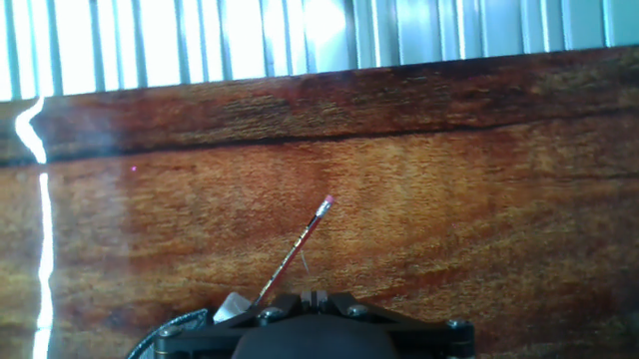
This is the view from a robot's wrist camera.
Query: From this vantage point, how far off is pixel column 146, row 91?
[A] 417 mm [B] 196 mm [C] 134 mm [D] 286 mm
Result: A
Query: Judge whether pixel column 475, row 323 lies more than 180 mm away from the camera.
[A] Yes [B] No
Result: A
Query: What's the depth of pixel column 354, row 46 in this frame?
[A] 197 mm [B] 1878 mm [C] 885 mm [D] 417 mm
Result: D
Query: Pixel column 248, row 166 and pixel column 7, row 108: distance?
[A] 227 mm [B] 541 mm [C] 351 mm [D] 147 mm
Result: A
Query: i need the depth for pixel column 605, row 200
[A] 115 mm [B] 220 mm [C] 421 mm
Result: C
